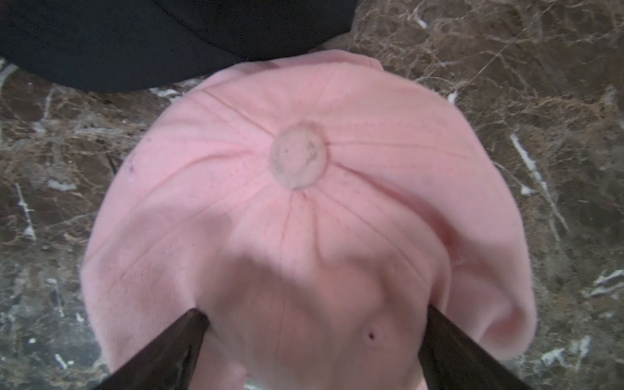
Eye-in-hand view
(1) With 4 centimetres more along my pointing direction, would I still be short of the pink crown located at (296, 155)?
Solution: no
(2) how far to strafe and how far to raise or lower to aim at the pink crown located at (296, 155)
Spell it out.
Solution: left one centimetre; up six centimetres
